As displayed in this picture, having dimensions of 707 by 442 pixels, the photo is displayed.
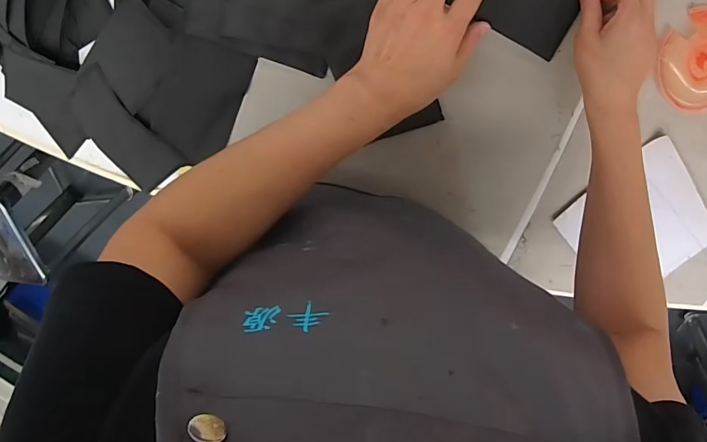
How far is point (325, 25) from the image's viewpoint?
385 mm

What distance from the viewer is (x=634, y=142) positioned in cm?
33.4

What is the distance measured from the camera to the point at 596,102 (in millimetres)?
330

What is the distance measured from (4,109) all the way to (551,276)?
73.3 centimetres

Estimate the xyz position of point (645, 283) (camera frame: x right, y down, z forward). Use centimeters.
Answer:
(23.4, 6.3, 32.8)

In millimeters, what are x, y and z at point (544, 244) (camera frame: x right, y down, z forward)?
(217, 33, 507)

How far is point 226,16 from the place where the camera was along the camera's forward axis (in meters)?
0.391

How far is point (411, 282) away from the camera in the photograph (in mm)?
242

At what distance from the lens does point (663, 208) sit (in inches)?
18.28

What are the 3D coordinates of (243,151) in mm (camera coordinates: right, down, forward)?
(-78, -47, 323)

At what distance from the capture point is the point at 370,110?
33.9cm

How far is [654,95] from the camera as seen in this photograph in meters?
0.391

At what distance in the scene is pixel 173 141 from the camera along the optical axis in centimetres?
46.2

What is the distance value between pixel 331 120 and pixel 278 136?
0.040 meters
